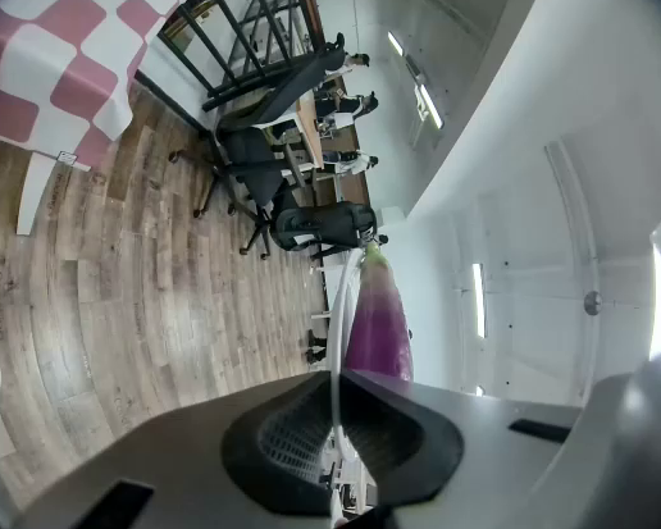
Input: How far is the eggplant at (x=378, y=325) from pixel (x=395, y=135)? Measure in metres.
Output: Roughly 5.07 m.
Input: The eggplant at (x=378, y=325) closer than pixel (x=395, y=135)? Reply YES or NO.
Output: YES.
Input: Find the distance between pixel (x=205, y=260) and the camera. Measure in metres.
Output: Roughly 1.07 m.
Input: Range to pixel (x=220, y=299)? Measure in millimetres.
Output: I'd say 1160 mm.
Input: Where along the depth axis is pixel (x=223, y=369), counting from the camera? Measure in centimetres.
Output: That's 103 cm.
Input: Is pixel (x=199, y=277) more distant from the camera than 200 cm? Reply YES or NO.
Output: NO.
